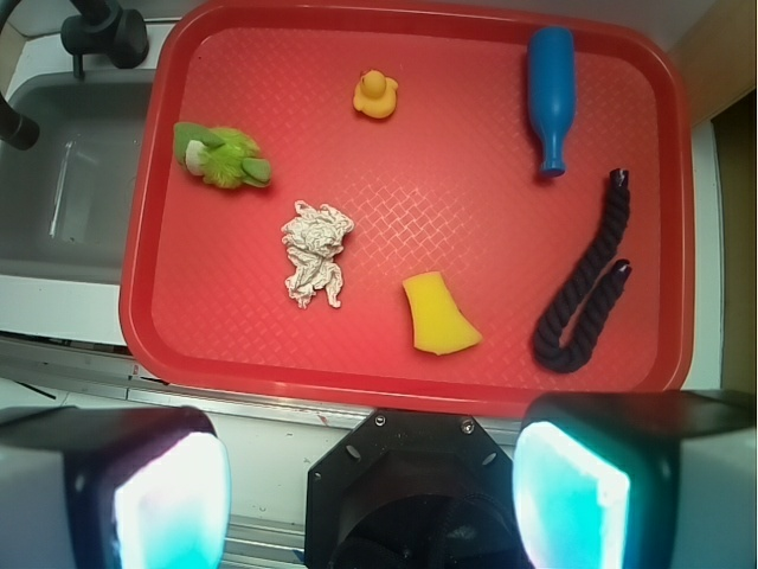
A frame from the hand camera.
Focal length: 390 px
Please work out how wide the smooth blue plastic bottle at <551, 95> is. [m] I'd estimate 0.03 m.
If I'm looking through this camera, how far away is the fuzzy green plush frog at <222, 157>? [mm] About 261 mm from the camera.
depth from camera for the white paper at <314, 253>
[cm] 27 cm from the camera.
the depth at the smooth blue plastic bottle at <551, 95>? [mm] I'd say 266 mm.
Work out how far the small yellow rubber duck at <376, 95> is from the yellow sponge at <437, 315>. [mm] I'd say 163 mm.
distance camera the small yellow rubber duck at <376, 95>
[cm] 28 cm.
